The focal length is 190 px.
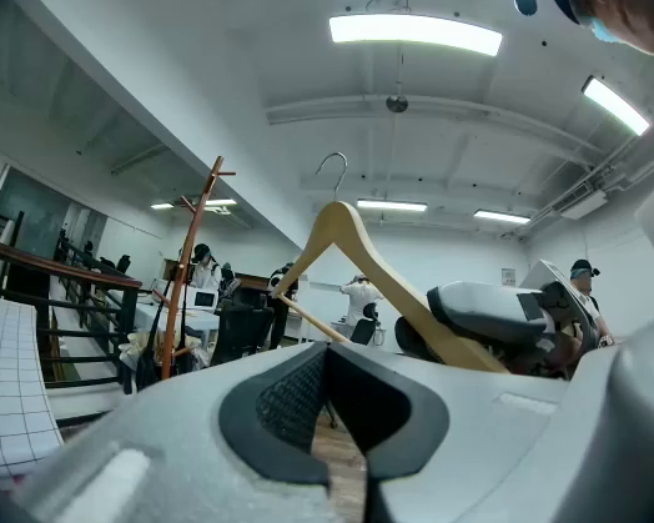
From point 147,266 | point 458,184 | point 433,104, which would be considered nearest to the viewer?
point 433,104

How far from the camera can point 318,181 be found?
350.4 cm

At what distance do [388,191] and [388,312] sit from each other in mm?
2426

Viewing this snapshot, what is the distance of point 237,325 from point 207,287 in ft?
4.17

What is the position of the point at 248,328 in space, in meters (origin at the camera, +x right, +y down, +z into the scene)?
(-0.609, 0.536, 1.371)

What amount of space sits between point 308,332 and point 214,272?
250.8 centimetres

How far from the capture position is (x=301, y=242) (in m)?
3.97

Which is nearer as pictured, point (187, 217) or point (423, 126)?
point (423, 126)

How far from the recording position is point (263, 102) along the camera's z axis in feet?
6.42

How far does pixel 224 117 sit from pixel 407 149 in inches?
97.47

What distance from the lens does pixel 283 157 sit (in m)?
2.74

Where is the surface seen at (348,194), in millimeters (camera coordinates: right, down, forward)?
(427, -1303, 3477)

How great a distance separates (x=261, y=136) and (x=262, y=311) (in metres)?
2.19

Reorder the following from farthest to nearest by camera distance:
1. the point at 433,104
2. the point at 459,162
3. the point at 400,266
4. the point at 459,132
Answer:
1. the point at 400,266
2. the point at 459,162
3. the point at 459,132
4. the point at 433,104

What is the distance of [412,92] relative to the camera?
63.01 inches

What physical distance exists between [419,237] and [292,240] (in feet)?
9.15

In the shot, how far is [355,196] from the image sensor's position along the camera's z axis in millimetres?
3530

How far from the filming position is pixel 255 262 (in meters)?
4.57

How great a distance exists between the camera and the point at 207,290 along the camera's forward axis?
2.01 m

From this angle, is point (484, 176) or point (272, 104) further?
point (484, 176)

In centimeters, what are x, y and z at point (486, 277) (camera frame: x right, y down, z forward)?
(354.5, 39.9, 348.9)

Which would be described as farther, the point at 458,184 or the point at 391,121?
the point at 458,184

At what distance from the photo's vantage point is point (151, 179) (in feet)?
12.09
